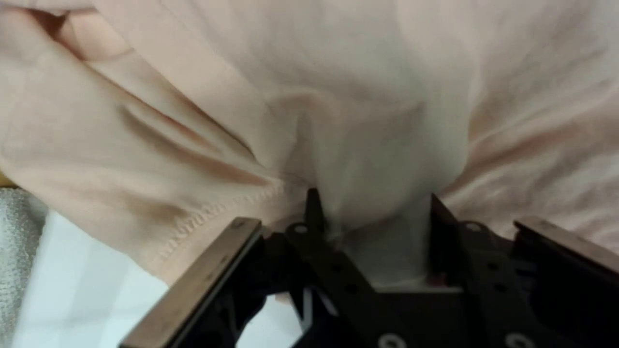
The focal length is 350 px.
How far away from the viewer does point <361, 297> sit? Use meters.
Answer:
Roughly 0.081 m from the viewpoint.
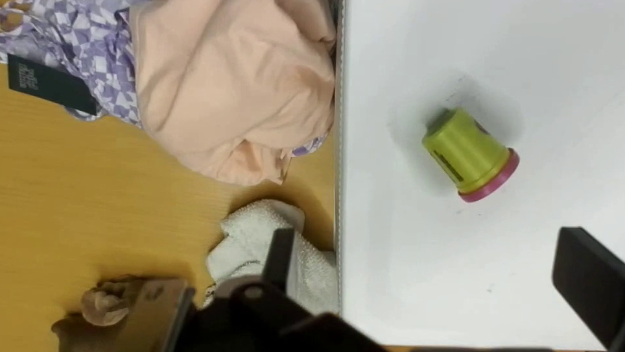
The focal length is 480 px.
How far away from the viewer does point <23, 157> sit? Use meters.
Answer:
Roughly 0.561 m from the viewpoint.
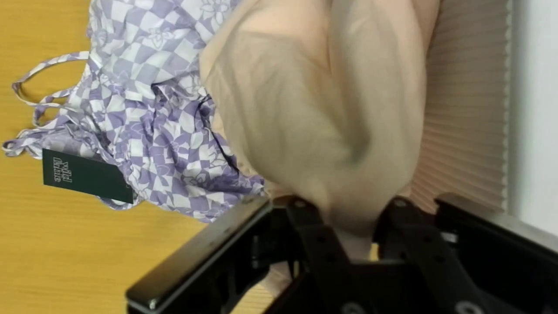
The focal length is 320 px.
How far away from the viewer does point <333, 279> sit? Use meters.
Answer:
Roughly 0.078 m from the viewpoint.
